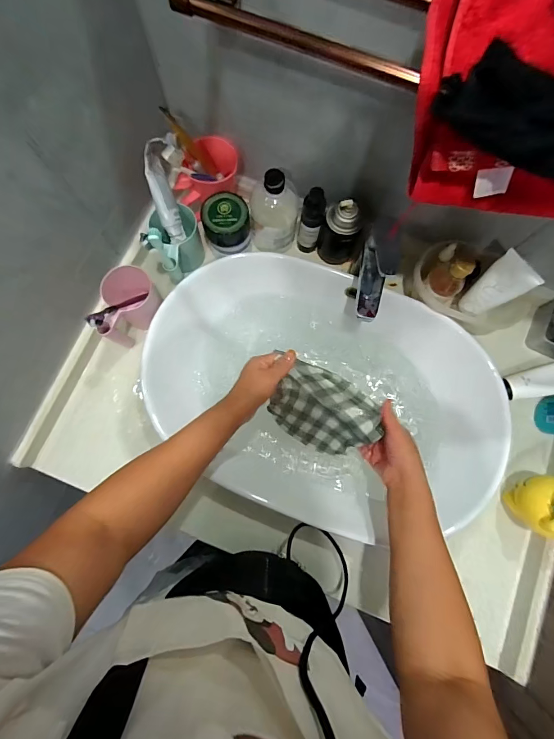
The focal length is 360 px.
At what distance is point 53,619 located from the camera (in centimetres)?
22.7

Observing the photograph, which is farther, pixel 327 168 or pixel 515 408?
pixel 515 408

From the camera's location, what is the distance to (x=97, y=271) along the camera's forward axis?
556 mm

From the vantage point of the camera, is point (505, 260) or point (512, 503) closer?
point (505, 260)

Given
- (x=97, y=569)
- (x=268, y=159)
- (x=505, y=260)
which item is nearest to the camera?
(x=97, y=569)

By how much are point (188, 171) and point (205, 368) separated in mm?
316

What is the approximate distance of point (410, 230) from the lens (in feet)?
2.083

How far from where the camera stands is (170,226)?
1.857 feet

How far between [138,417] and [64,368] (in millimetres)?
139

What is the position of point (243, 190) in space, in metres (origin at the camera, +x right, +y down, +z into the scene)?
(-0.061, -0.330, 0.659)

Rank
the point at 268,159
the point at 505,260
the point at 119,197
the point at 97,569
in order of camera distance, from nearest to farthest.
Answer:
the point at 97,569 < the point at 505,260 < the point at 119,197 < the point at 268,159

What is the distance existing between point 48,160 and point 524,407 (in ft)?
2.608

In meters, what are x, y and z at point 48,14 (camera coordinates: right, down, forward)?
(-0.219, -0.341, 0.341)

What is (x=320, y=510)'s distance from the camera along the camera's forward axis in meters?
0.561

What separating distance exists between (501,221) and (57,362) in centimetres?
71.8

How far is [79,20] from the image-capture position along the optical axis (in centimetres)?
37.4

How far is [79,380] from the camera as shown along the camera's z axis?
60.8cm

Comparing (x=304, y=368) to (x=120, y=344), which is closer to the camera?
(x=304, y=368)

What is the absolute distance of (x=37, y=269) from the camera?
0.455 meters

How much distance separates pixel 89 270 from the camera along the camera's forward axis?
1.775ft

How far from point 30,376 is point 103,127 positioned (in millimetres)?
355

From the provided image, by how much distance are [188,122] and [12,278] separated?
1.257 feet

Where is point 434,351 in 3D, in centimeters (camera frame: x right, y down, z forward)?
(27.4, -3.2, 62.6)
